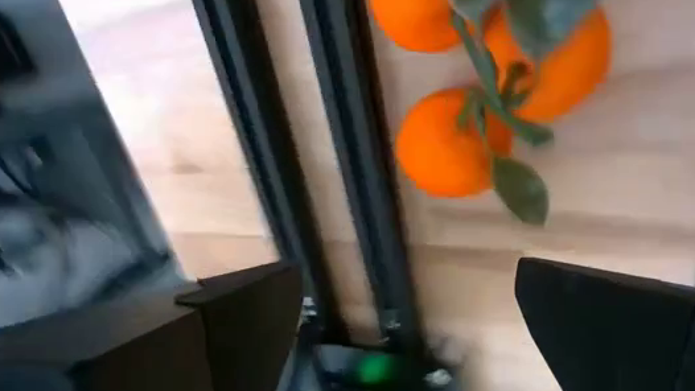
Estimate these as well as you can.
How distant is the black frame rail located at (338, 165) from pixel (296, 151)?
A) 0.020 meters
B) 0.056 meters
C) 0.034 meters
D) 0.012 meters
C

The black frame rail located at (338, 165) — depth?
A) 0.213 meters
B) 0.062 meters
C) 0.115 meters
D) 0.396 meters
A

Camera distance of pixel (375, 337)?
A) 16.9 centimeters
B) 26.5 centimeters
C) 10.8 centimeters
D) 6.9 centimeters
B

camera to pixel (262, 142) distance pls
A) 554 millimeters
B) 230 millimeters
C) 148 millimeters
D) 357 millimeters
B

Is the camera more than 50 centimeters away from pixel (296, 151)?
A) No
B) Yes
A

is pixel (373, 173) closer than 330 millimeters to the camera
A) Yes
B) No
A

